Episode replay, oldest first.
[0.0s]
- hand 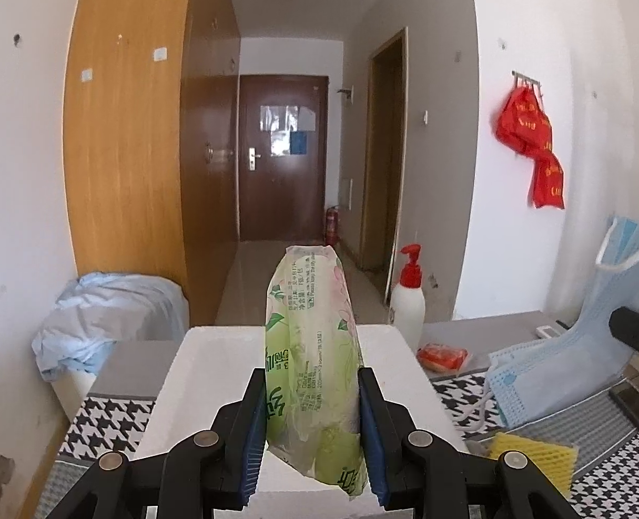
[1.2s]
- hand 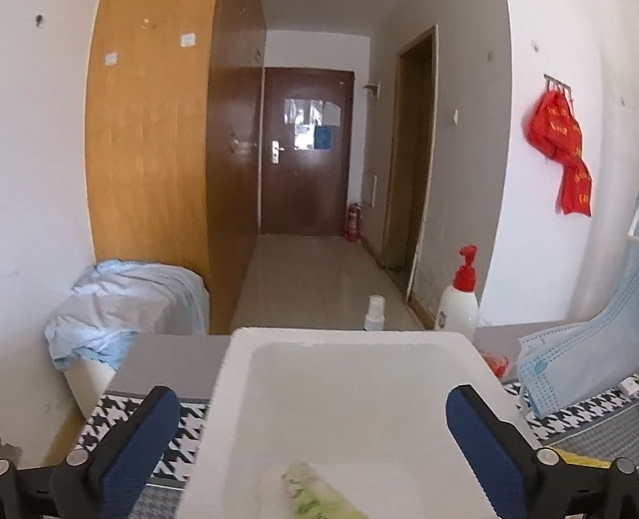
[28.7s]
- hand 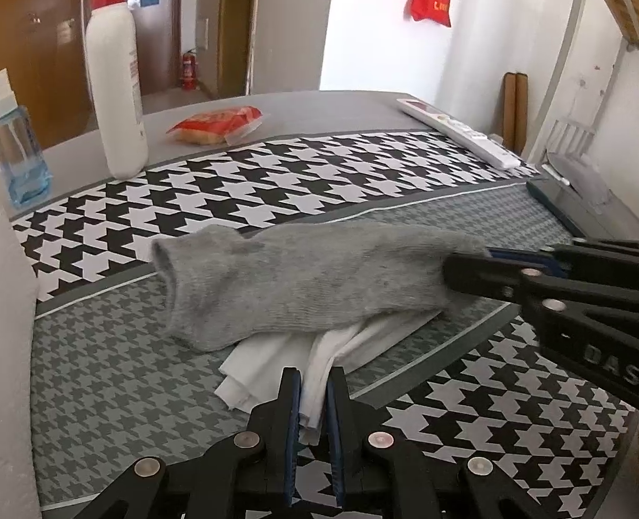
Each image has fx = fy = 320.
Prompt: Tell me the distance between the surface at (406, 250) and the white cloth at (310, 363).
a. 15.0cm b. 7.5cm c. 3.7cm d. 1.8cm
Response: b

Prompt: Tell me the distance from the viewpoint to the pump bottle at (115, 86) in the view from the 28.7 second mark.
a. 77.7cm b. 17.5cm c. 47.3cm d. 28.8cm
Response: b

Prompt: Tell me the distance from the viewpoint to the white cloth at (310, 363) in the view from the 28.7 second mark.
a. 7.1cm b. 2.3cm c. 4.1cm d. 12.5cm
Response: d

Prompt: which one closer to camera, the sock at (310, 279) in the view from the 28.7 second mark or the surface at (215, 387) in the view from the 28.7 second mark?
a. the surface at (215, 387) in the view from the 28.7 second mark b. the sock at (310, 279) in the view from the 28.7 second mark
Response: a

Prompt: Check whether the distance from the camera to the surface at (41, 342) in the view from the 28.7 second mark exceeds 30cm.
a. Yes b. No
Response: b

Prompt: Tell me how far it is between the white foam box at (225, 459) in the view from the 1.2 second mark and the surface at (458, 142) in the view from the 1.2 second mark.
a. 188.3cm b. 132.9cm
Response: a

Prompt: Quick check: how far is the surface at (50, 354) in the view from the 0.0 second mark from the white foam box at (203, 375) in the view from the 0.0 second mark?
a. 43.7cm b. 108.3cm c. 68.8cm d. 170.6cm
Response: b

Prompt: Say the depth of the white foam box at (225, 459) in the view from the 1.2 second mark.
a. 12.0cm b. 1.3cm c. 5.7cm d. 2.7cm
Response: a

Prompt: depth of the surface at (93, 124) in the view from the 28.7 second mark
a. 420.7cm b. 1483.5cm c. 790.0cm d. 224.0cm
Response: d

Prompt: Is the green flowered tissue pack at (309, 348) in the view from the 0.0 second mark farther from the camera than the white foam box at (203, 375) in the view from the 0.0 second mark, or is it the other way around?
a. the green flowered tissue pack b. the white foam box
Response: b

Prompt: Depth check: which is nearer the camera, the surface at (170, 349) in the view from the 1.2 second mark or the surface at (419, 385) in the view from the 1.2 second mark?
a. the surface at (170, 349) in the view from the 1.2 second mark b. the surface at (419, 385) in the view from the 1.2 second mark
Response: b

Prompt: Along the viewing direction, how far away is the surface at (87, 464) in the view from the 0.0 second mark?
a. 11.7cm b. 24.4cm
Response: b

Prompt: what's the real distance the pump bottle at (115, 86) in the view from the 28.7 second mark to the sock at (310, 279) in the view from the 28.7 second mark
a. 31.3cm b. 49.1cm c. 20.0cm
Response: c

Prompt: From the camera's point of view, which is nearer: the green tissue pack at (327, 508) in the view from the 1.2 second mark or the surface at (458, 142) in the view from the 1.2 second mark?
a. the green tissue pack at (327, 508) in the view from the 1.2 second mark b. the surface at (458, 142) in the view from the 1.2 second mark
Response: a

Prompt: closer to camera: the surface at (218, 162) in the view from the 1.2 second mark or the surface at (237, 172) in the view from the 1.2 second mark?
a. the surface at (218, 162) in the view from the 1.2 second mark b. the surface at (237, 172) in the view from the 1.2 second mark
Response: a

